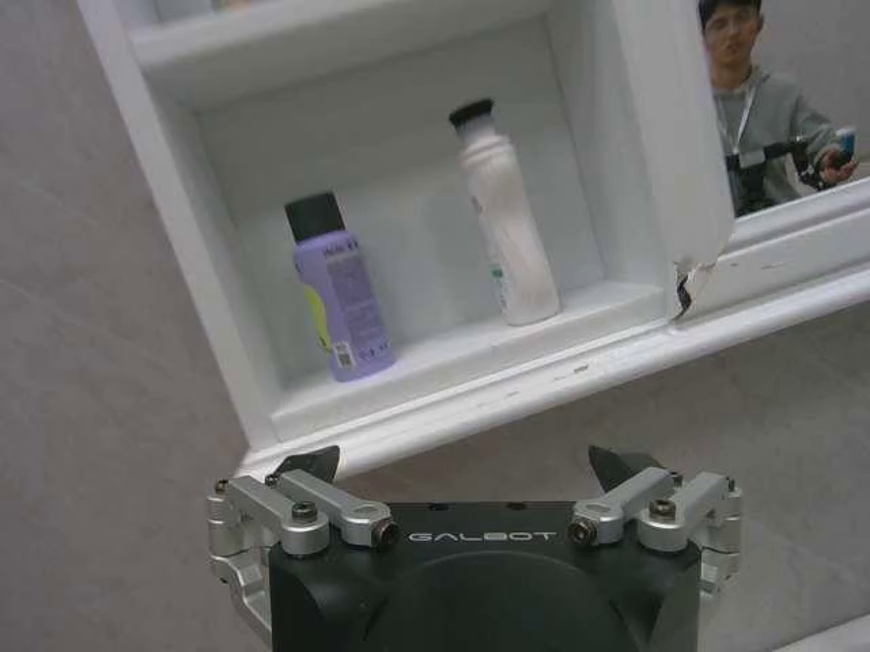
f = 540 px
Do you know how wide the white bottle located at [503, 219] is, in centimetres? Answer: approximately 3.4 centimetres
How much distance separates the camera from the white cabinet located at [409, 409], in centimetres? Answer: approximately 32.3 centimetres
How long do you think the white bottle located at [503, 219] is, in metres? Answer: approximately 0.146 metres
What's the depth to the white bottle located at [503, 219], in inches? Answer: approximately 13.7 inches
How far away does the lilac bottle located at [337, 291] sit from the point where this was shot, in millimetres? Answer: approximately 334 millimetres
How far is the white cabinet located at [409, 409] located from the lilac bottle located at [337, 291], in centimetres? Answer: approximately 8.6 centimetres
